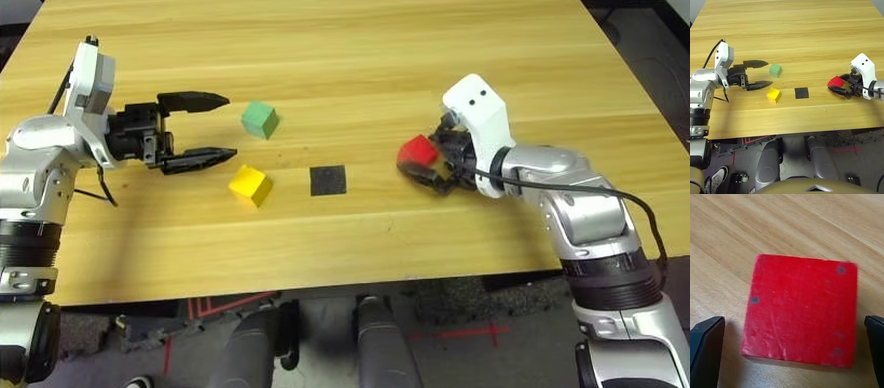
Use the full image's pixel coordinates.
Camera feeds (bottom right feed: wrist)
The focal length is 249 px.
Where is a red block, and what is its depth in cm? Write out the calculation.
Position in the image: (801, 309)
Edge pixels: (747, 303), (856, 316)
Apparent size = √((856 - 747)² + (316 - 303)²) = 110 px
Actual size ≈ 4.5 cm
Distance = focal length × actual size / apparent size = 249 × 4.5 / 110 = 10.2 cm
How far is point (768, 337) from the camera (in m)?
0.103
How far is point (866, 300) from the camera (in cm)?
13.8
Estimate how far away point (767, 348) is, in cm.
10.2
